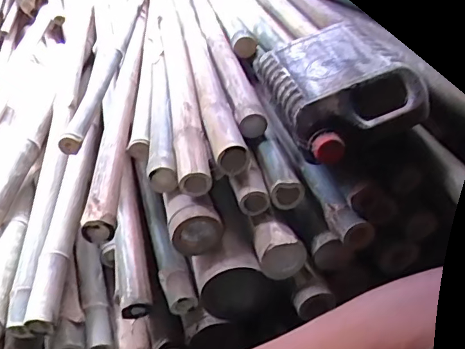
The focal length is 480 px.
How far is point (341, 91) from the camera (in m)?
0.65
